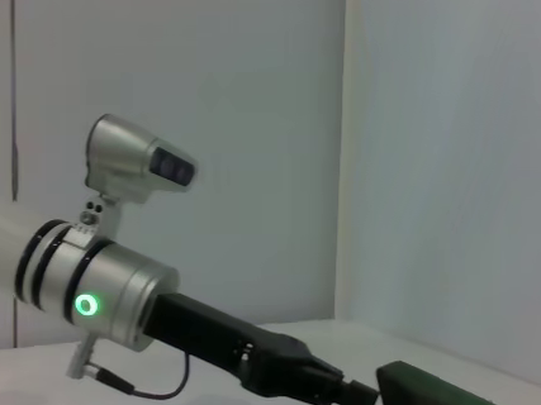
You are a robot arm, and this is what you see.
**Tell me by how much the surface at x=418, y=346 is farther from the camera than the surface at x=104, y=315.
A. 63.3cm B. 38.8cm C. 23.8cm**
B. 38.8cm

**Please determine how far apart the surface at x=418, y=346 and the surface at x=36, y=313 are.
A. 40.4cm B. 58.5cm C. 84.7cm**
A. 40.4cm

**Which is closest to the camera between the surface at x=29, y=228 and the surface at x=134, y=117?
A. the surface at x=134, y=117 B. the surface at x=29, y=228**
B. the surface at x=29, y=228

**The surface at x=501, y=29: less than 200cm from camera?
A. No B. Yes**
B. Yes

